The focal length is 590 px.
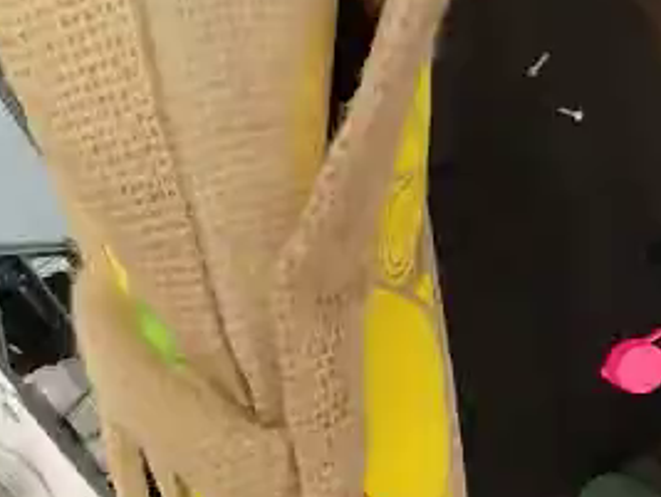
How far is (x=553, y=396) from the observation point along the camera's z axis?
567 mm

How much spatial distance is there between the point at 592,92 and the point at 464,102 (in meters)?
0.112

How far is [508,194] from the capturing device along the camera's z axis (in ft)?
1.814

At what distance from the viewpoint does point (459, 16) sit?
544 millimetres

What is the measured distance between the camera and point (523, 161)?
0.553 m

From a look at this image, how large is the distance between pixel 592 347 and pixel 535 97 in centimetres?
23.4

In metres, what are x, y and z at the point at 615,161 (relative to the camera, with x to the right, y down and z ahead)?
(0.253, -0.072, 0.559)

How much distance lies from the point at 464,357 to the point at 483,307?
50mm

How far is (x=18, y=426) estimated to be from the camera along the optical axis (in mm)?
609

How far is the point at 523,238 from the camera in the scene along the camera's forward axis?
0.556 metres

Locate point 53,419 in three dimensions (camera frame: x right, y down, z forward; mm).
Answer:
(-312, 191, 634)

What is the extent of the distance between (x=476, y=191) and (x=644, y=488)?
1.081 ft

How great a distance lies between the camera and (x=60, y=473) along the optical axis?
61.3 cm

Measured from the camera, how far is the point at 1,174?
3.582ft

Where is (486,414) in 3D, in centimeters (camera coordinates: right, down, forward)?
(15.5, 16.4, 56.5)

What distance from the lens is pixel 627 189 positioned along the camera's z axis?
1.840 feet
